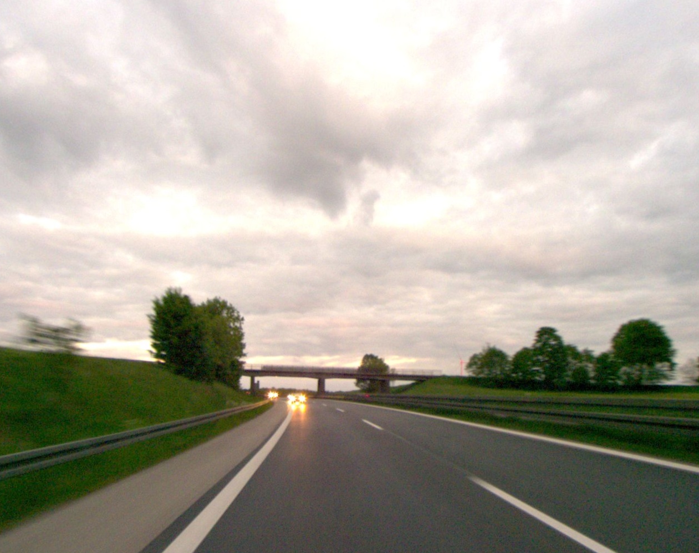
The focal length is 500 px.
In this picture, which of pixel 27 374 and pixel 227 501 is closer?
pixel 227 501

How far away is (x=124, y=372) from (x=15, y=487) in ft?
75.5

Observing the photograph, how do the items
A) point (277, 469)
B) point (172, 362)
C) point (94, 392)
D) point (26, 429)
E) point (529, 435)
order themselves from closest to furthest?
point (277, 469) → point (26, 429) → point (529, 435) → point (94, 392) → point (172, 362)

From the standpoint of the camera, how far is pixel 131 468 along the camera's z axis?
975 cm

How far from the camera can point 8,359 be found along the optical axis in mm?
17107

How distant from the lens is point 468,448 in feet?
43.5

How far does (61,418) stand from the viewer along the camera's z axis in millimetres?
13800

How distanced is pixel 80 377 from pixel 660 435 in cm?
2035

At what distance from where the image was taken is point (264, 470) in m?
9.95

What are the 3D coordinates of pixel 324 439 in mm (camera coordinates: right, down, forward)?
(-835, 5285, 15875)

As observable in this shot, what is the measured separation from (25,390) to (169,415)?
31.2ft

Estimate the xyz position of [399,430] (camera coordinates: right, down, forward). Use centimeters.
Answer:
(200, 611, 1971)

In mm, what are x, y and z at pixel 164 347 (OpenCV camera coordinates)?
(-16330, 6113, 43376)

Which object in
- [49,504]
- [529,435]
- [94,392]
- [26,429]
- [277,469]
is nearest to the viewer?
[49,504]

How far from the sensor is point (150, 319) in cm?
4471

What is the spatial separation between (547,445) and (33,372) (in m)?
17.4

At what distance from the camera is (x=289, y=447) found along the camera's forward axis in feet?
46.6

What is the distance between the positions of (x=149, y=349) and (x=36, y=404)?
3168 cm

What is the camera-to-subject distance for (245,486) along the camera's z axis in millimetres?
8299

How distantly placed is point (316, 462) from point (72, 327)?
38.7 feet

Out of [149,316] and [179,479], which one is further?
[149,316]

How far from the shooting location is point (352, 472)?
9.91 meters

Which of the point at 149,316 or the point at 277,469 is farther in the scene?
the point at 149,316
